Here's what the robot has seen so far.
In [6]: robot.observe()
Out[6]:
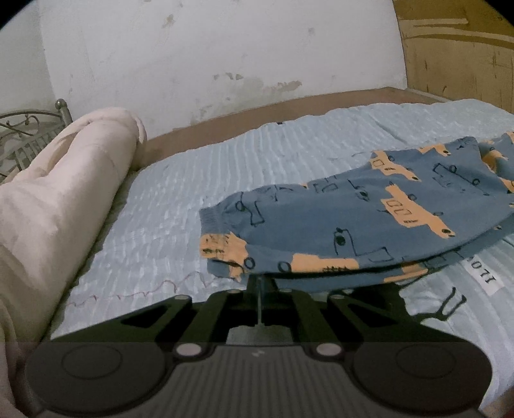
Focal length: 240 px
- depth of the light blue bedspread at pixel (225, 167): 17 in
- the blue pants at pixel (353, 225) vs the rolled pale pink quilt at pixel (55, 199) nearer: The blue pants
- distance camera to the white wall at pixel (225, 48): 42 in
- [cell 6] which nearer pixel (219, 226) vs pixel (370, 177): Pixel (219, 226)
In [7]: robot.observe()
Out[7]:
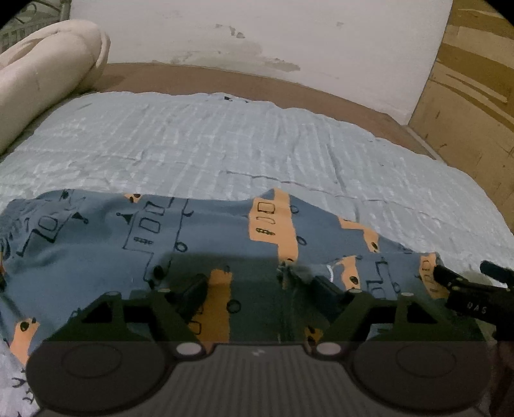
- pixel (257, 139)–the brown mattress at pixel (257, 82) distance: 29 in
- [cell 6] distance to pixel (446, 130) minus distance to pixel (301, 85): -34 in
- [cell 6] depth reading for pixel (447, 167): 9 in
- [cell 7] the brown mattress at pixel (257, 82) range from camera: 36 in
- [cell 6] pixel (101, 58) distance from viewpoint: 39 in
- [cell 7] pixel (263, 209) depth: 9 in
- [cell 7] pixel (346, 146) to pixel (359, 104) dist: 38 in
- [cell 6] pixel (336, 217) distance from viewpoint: 8 in
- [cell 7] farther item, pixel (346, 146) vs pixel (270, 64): Pixel (270, 64)
